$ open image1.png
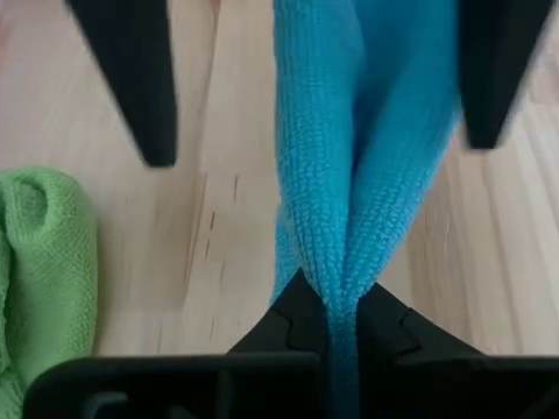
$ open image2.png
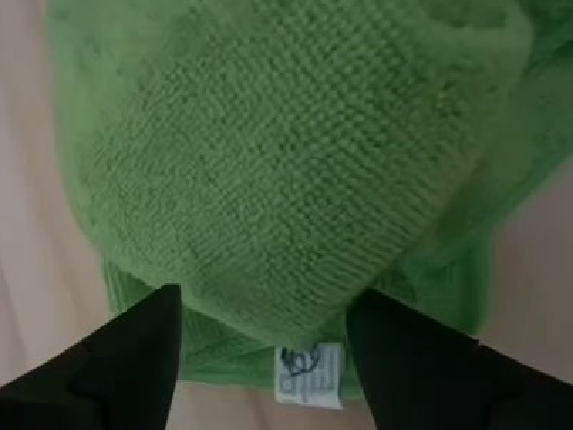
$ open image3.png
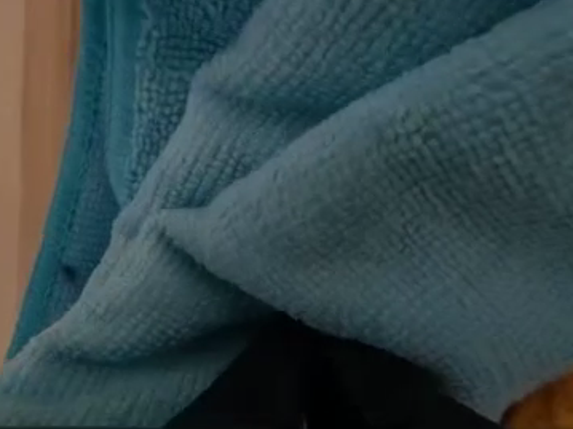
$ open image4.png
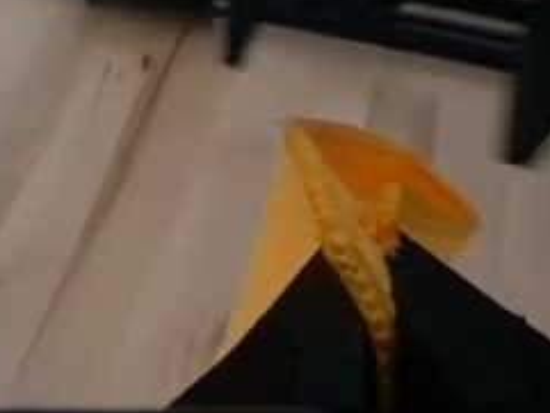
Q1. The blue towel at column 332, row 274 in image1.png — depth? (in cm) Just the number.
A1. 8.6

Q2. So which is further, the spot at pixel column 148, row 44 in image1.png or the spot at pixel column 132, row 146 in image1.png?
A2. spot at pixel column 132, row 146 in image1.png

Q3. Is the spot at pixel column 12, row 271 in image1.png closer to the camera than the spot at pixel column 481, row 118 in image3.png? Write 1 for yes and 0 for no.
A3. 0

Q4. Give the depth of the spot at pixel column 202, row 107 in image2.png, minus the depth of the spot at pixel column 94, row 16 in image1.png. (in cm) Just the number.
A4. 2.2

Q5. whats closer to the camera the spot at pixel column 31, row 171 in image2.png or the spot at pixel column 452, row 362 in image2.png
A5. spot at pixel column 452, row 362 in image2.png

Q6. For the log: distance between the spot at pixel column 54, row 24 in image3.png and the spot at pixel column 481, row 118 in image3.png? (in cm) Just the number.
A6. 12.2

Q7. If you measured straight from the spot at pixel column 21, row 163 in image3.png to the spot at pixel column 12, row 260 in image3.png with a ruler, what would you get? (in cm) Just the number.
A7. 3.0

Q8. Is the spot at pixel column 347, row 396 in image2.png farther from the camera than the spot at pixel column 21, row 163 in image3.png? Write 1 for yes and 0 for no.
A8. 0

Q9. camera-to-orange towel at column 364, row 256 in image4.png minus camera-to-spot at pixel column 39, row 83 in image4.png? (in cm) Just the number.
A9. -38.9

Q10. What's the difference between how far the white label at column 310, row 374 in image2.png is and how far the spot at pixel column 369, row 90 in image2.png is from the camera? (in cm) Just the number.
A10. 3.6

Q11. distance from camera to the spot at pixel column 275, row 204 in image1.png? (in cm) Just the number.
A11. 20.2

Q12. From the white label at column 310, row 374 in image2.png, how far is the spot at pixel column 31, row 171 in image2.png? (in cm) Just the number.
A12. 13.0

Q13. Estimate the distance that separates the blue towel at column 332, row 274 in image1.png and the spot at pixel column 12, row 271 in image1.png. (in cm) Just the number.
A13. 14.4

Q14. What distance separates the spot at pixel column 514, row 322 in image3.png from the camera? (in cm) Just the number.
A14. 9.1

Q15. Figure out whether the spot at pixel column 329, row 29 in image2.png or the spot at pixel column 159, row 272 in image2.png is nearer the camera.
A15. spot at pixel column 329, row 29 in image2.png

